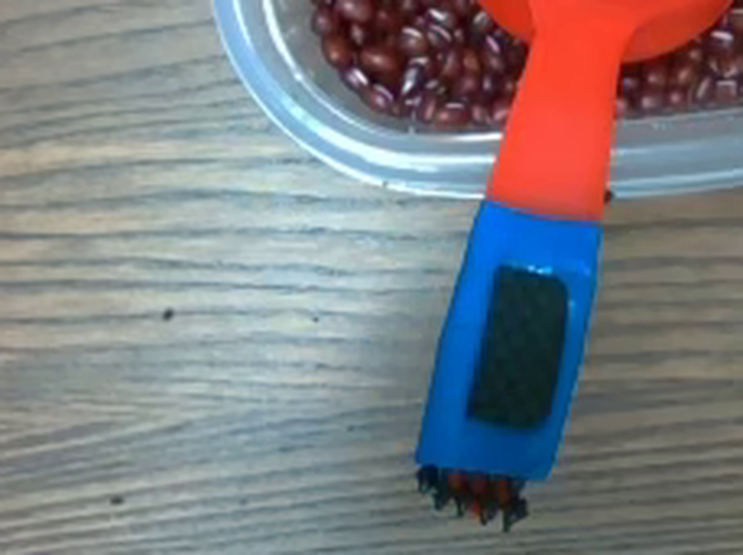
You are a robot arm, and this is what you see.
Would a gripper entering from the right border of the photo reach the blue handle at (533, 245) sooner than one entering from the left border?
yes
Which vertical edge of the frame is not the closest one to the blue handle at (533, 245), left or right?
left
